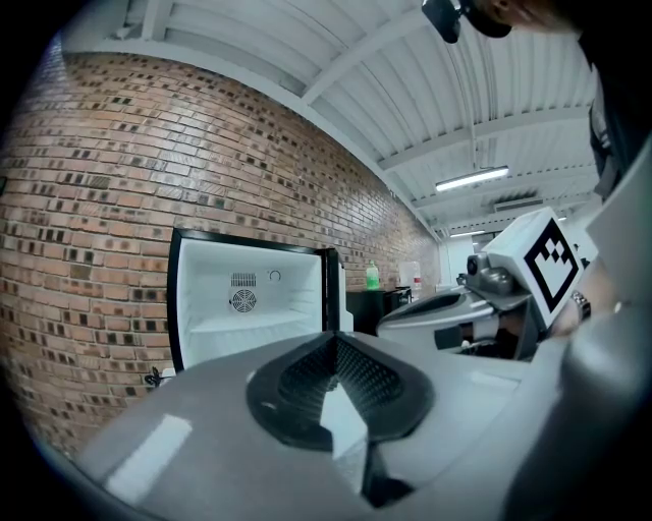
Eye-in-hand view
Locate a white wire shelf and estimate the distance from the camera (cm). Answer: not visible
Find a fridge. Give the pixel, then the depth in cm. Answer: (x=246, y=306), 49 centimetres
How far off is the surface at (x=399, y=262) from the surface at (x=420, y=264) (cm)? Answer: 123 centimetres
